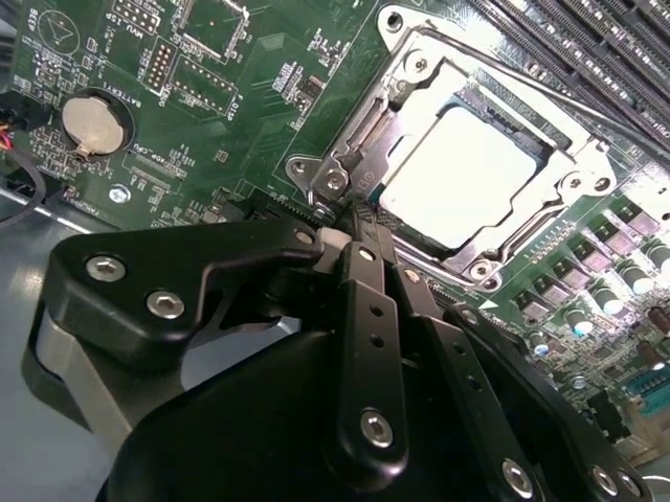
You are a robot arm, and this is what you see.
From where the picture was taken, pixel (126, 41) is about 12.8 cm away.
Of pixel (133, 387) and pixel (28, 75), the shallower in depth is pixel (133, 387).
Pixel (176, 134) appears at a camera distance of 14.4 cm.
From where the picture was taken, pixel (298, 234) is about 11.1 cm away.
The z-distance from the camera to pixel (414, 223) is 15.1 cm.
The distance between the lens and pixel (644, 222) is 14.9 cm.
